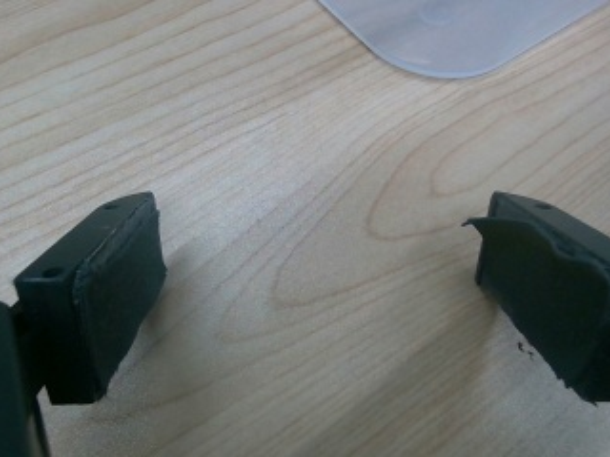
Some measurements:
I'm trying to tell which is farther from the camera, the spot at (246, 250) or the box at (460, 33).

The box at (460, 33) is further.

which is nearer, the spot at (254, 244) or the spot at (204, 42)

The spot at (254, 244) is closer.

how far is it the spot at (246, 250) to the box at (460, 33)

Approximately 104 mm.

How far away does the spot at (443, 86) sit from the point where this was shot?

Roughly 132 mm.

